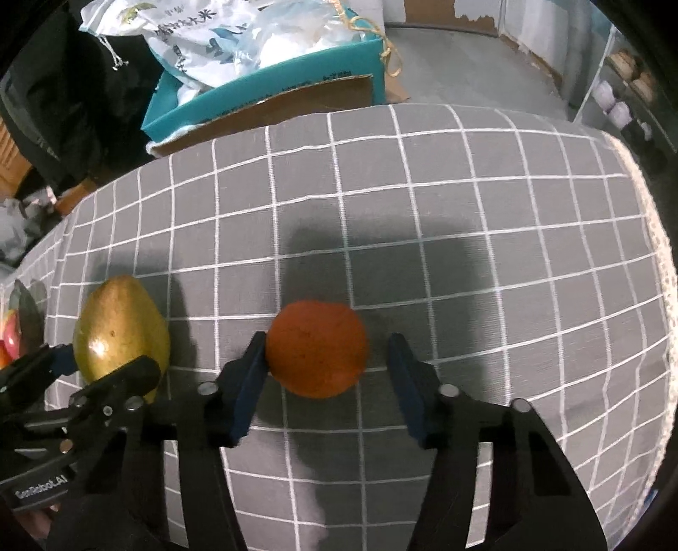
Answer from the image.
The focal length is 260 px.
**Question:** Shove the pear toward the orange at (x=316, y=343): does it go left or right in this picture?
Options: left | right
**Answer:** right

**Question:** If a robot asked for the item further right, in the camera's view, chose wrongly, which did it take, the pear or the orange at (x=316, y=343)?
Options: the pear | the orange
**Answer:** the pear

